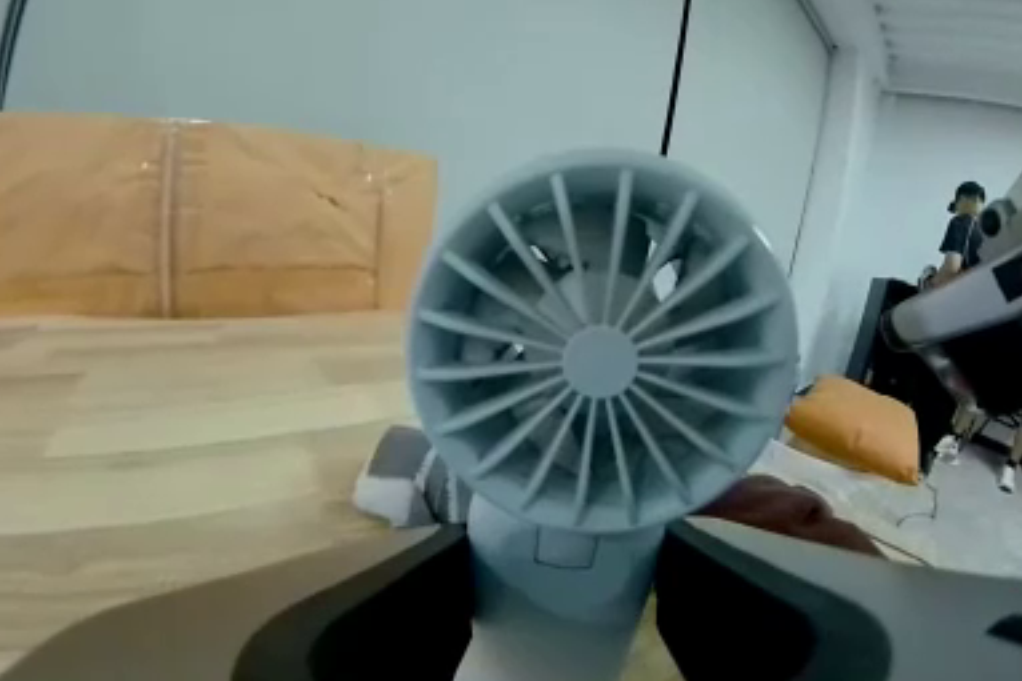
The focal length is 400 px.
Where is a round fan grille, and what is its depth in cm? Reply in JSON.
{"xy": [599, 351], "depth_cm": 6.7}
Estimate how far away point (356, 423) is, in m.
0.294
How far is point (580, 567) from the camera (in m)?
0.077
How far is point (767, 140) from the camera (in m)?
1.840
